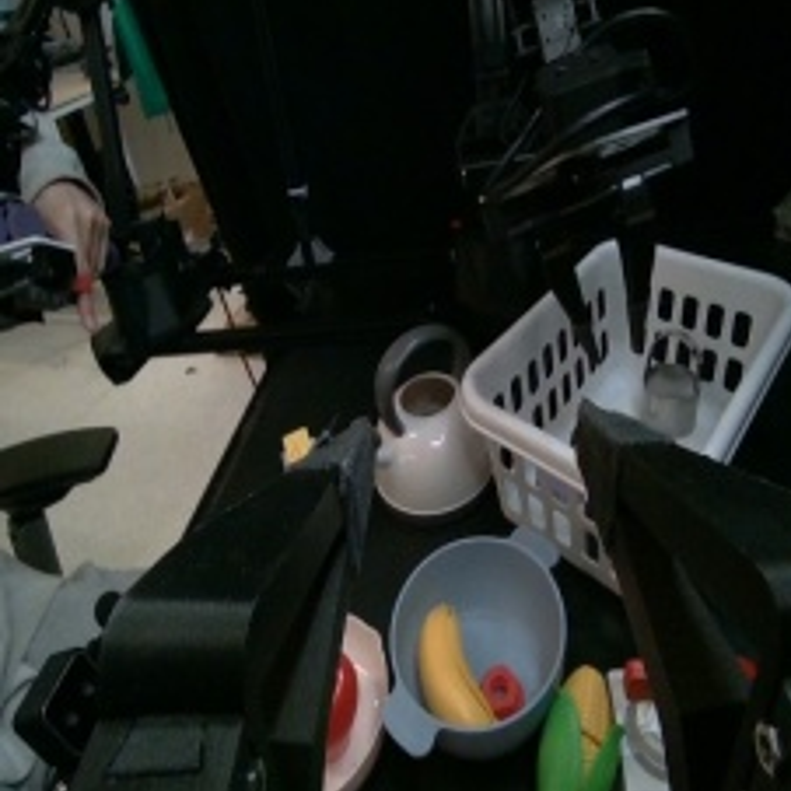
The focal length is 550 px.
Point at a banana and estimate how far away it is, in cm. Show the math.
Pixel: (453, 694)
Edges: (421, 680), (467, 663)
Size in the image = √((467 - 421)² + (680 - 663)²) = 49 px
Actual size ≈ 3.3 cm
Distance = focal length × actual size / size in the image = 550 × 3.3 / 49 = 37.0 cm
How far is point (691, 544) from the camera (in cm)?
9.1
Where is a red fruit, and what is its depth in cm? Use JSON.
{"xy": [344, 708], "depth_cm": 36.9}
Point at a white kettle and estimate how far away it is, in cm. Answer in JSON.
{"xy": [432, 463], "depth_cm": 50.3}
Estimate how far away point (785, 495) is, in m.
0.091
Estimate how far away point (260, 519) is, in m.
0.095
